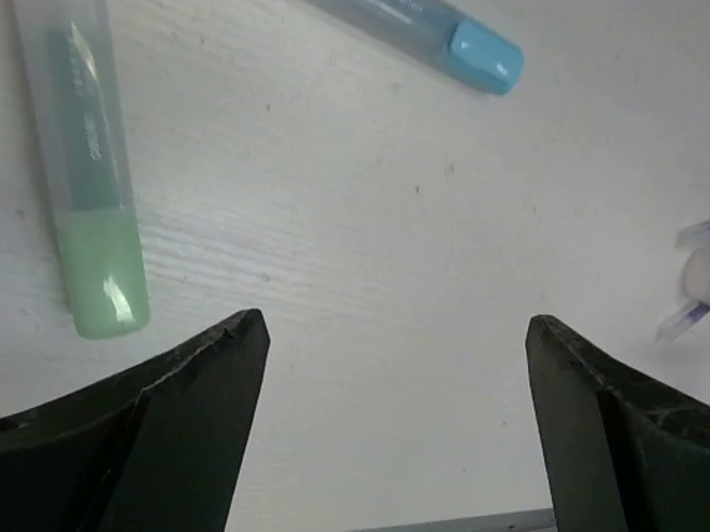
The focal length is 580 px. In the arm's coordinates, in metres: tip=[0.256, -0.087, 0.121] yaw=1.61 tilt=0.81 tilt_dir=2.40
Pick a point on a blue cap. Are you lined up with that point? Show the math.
Blue cap: at (482, 58)
Spot straight below the gripper: (245, 230)
Gap right in the picture: about 0.103 m
Gap up in the picture: about 0.063 m
Picture right, in the arm's axes = (cos(yaw), sin(yaw)) = (cos(1.61), sin(1.61)) = (-0.039, 0.999)
Picture up, in the arm's axes = (-sin(yaw), cos(yaw)) = (-0.999, -0.039)
Move = gap right * picture right + gap up * picture up = 0.103 * (-0.039, 0.999) + 0.063 * (-0.999, -0.039) = (-0.067, 0.100) m
Target = tip + move = (0.256, -0.087) + (-0.067, 0.100) = (0.189, 0.013) m
Distance to move = sqrt((-0.067)^2 + 0.100^2) = 0.120 m
Lined up (within 0.02 m)? 0.120 >= 0.02, so no
